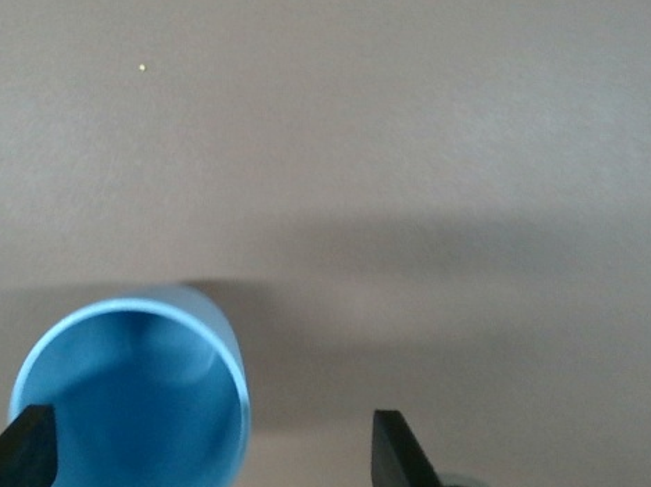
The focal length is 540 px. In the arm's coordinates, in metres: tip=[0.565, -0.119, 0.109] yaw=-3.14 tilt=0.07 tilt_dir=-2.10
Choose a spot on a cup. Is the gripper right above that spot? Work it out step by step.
Cup: pixel (127, 430)
Spot straight below the gripper: (221, 354)
Offset right in the image ≈ -0.040 m
Offset up in the image ≈ -0.022 m
Image right, in the arm's axes = (cos(yaw), sin(yaw)) = (cos(-3.14), sin(-3.14)) = (-1.000, -0.002)
Image up, in the arm's axes = (-sin(yaw), cos(yaw)) = (0.002, -1.000)
Move = offset right × image right + offset up × image up = -0.040 × (-1.000, -0.002) + (-0.022) × (0.002, -1.000) = (0.040, 0.022) m
Goal = tip + move = (0.565, -0.119) + (0.040, 0.022) = (0.605, -0.097) m
Length of the move = √(0.040² + 0.022²) = 0.046 m
Lined up (within 0.02 m)? 0.046 ≥ 0.02, so no
